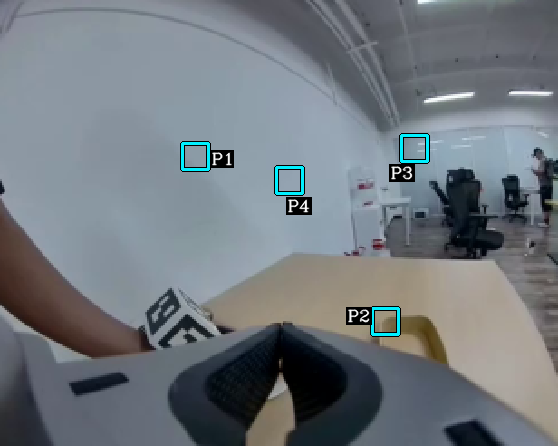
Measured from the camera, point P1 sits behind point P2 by 0.34 metres.
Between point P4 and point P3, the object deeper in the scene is point P3.
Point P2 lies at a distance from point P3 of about 4.79 metres.
